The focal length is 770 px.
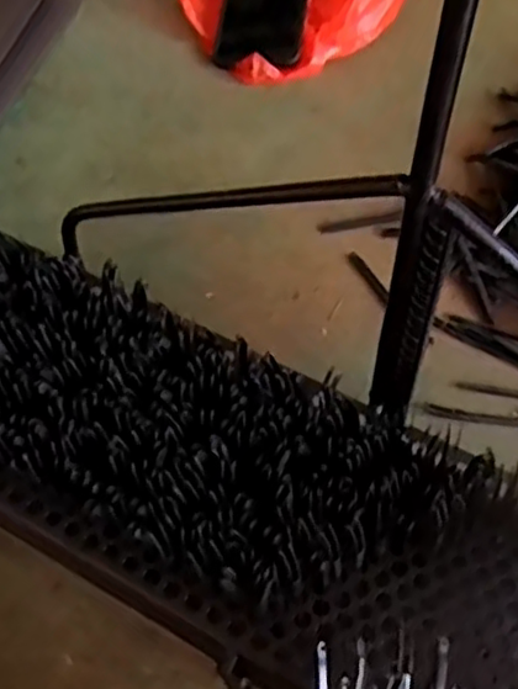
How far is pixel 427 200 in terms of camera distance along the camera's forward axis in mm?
289

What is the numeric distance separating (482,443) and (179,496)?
0.221m

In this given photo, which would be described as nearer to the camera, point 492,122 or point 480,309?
point 480,309

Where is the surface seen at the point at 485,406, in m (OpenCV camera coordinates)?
(0.149, 0.041, 0.502)

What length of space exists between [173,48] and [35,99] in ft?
0.437

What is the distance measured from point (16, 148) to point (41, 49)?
11.9 centimetres

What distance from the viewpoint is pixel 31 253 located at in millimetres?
444

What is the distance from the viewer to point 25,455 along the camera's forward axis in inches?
14.69

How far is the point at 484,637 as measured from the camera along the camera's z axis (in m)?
0.343

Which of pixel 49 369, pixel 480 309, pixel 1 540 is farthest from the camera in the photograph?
pixel 480 309

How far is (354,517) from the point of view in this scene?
34.6cm

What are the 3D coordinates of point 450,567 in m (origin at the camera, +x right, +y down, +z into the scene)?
(0.092, 0.107, 0.368)

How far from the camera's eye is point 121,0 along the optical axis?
772mm

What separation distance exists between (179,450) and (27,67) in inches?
18.78

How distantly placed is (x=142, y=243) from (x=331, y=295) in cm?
14.8

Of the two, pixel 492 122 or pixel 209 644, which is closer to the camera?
pixel 209 644

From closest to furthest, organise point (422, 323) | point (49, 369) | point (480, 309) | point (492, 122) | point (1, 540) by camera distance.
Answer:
point (422, 323) < point (49, 369) < point (1, 540) < point (480, 309) < point (492, 122)

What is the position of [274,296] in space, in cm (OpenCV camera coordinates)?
(1.1, -3.5, 56.0)

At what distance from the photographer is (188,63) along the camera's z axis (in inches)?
27.68

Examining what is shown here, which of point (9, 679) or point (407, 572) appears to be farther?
point (9, 679)

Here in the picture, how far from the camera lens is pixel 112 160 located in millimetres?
648

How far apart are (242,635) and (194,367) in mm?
129

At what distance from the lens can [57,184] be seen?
2.090 ft
